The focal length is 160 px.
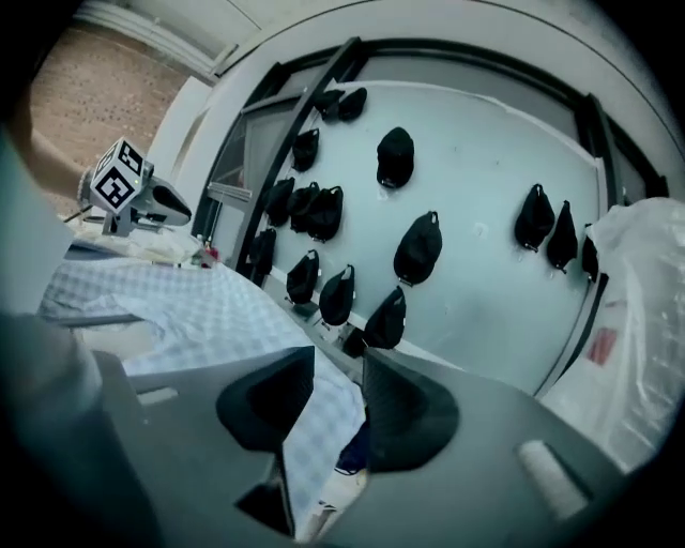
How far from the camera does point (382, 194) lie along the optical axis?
2.013ft

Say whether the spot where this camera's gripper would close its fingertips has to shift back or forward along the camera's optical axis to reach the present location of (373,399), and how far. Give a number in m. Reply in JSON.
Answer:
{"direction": "back", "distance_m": 0.019}

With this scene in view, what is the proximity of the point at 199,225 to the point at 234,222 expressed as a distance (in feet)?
1.366

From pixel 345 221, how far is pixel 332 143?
1.440 ft

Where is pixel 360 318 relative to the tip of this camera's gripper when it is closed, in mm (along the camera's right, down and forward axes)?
(89, 159, 527)

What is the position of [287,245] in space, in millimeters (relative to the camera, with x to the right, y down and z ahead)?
(-268, -104, 804)

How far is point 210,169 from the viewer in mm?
1097

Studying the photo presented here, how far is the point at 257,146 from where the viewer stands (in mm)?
1089

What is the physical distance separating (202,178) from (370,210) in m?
1.515

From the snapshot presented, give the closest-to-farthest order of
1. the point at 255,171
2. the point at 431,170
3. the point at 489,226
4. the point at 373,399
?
the point at 373,399 → the point at 489,226 → the point at 431,170 → the point at 255,171

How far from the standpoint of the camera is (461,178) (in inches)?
19.12

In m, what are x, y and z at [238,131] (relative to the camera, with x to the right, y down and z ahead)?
(-0.919, -1.221, 1.069)

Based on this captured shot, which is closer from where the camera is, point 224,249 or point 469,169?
point 469,169

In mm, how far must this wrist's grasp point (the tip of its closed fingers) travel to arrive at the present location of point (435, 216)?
587

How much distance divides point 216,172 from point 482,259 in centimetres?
189.9

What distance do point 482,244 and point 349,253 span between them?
19.88 inches

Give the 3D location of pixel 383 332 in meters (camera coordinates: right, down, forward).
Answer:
(0.154, 0.233, 0.535)

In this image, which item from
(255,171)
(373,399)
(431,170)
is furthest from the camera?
(255,171)

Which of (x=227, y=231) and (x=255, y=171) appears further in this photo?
(x=227, y=231)

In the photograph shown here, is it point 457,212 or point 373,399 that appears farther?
point 457,212

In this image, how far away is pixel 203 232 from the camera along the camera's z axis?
4.201 ft

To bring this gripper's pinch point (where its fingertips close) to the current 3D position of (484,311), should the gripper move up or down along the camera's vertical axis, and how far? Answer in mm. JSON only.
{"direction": "down", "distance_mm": 110}

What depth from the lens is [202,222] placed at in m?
1.232

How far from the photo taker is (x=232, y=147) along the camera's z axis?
3.662 ft

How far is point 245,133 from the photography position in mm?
1132

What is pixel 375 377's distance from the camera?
0.294 ft

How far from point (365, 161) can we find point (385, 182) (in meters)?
0.172
